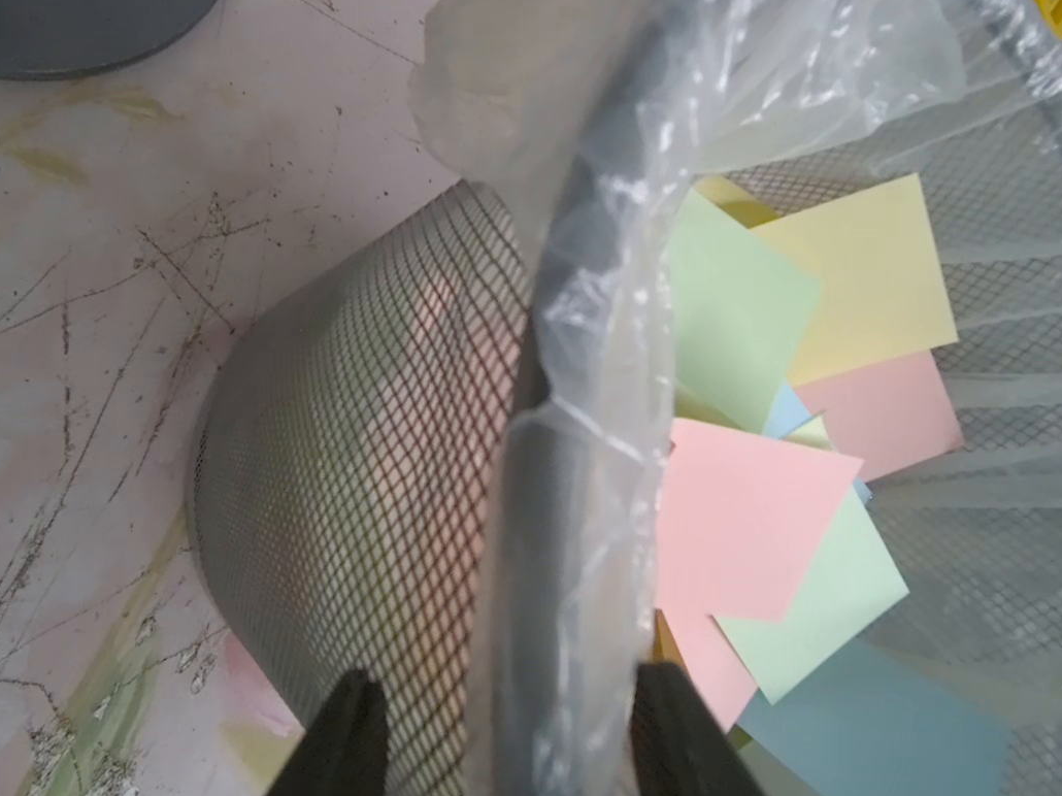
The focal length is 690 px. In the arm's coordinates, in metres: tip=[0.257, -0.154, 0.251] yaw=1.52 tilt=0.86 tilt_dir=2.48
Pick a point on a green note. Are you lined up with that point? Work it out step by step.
Green note: at (745, 295)
Going straight down, the gripper lands at: (514, 707)
Gap right in the picture ≈ 0.105 m
Gap up in the picture ≈ 0.075 m
Picture right, in the arm's axes = (cos(yaw), sin(yaw)) = (cos(1.52), sin(1.52)) = (0.051, 0.999)
Picture up, in the arm's axes = (-sin(yaw), cos(yaw)) = (-0.999, 0.051)
Move = gap right * picture right + gap up * picture up = 0.105 * (0.051, 0.999) + 0.075 * (-0.999, 0.051) = (-0.070, 0.109) m
Target = tip + move = (0.257, -0.154) + (-0.070, 0.109) = (0.187, -0.045) m
Distance to move = sqrt((-0.070)^2 + 0.109^2) = 0.130 m
Lined up (within 0.02 m)? 0.130 >= 0.02, so no
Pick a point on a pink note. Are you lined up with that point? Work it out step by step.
Pink note: at (890, 416)
Going straight down, the gripper lands at: (514, 707)
Gap right in the picture ≈ 0.179 m
Gap up in the picture ≈ 0.046 m
Picture right, in the arm's axes = (cos(yaw), sin(yaw)) = (cos(1.52), sin(1.52)) = (0.051, 0.999)
Picture up, in the arm's axes = (-sin(yaw), cos(yaw)) = (-0.999, 0.051)
Move = gap right * picture right + gap up * picture up = 0.179 * (0.051, 0.999) + 0.046 * (-0.999, 0.051) = (-0.037, 0.181) m
Target = tip + move = (0.257, -0.154) + (-0.037, 0.181) = (0.220, 0.027) m
Distance to move = sqrt((-0.037)^2 + 0.181^2) = 0.185 m
Lined up (within 0.02 m)? 0.185 >= 0.02, so no
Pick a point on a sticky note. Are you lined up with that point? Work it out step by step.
Sticky note: at (863, 239)
Going straight down, the gripper lands at: (514, 707)
Gap right in the picture ≈ 0.139 m
Gap up in the picture ≈ 0.092 m
Picture right, in the arm's axes = (cos(yaw), sin(yaw)) = (cos(1.52), sin(1.52)) = (0.051, 0.999)
Picture up, in the arm's axes = (-sin(yaw), cos(yaw)) = (-0.999, 0.051)
Move = gap right * picture right + gap up * picture up = 0.139 * (0.051, 0.999) + 0.092 * (-0.999, 0.051) = (-0.085, 0.144) m
Target = tip + move = (0.257, -0.154) + (-0.085, 0.144) = (0.172, -0.010) m
Distance to move = sqrt((-0.085)^2 + 0.144^2) = 0.167 m
Lined up (within 0.02 m)? 0.167 >= 0.02, so no
